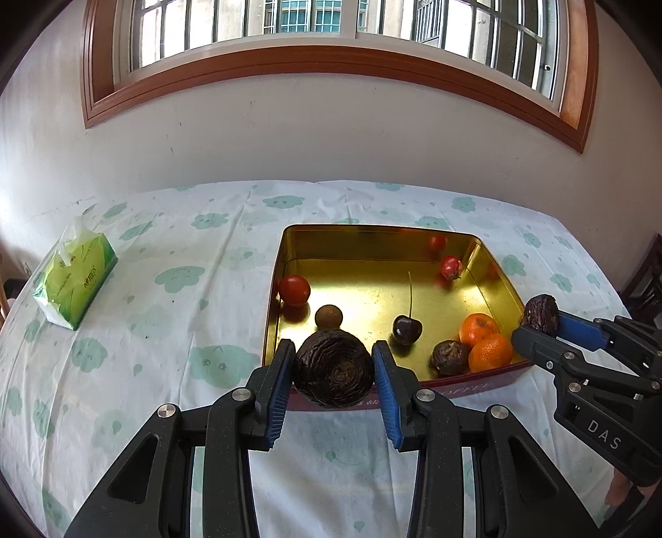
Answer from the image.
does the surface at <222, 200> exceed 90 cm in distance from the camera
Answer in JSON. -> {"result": false}
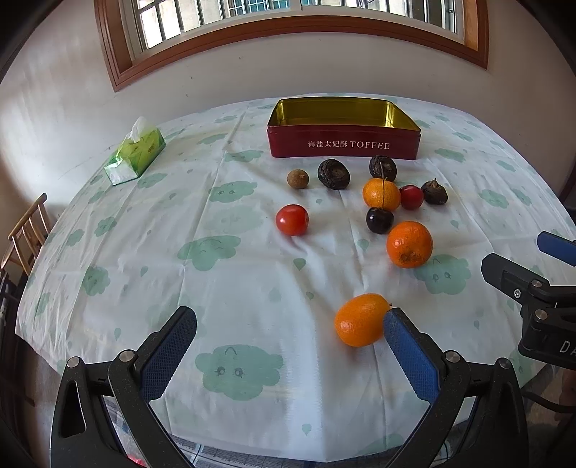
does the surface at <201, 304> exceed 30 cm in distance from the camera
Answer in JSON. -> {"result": false}
